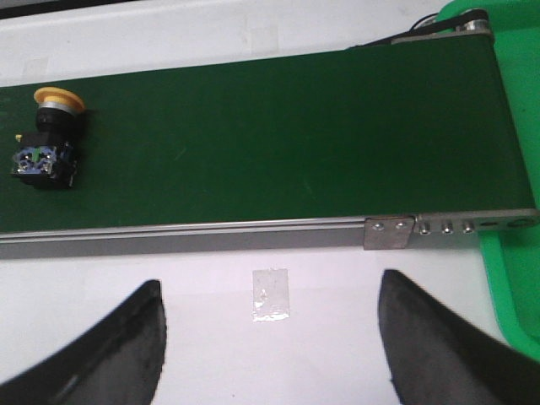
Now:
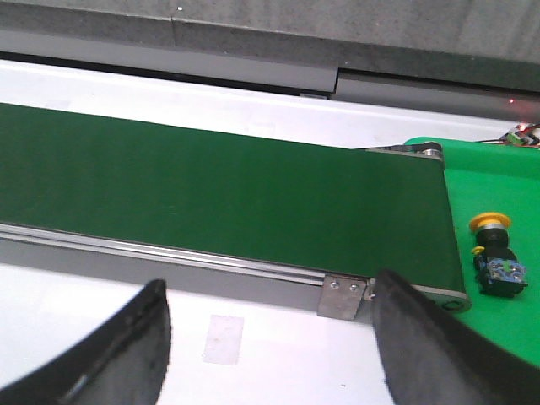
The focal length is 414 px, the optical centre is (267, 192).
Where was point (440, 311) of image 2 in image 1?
on the gripper
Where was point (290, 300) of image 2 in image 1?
[332, 239]
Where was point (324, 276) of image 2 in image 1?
[364, 220]
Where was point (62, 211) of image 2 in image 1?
[67, 205]
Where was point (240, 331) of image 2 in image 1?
[285, 282]
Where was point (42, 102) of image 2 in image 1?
[19, 66]
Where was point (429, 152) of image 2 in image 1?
[471, 25]
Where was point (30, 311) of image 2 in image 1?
[77, 301]
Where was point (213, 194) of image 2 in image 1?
[221, 148]
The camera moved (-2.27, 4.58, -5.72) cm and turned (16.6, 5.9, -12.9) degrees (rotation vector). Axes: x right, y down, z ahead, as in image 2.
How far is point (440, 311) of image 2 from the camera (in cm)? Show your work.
In image 1: it moves with the camera, so can't triangulate
Depth by eye: about 9.0 cm
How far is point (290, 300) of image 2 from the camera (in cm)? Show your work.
In image 1: (332, 239)
Lens distortion: small
Corrected for the turn = (332, 239) rotated by (-16.6, -5.9, 12.9) degrees = (265, 376)
Shift in y = 376 - 300 = 76 px
Pixels from centre = 376 - 192 = 184 px
Depth = (focal length * move down - pixels from centre * move ahead) / shift = (414 * 4.58 - 184 * (-5.72)) / 76 = (1896.12 - (-1052.48)) / 76 = 2948.6 / 76 = 38.8 cm
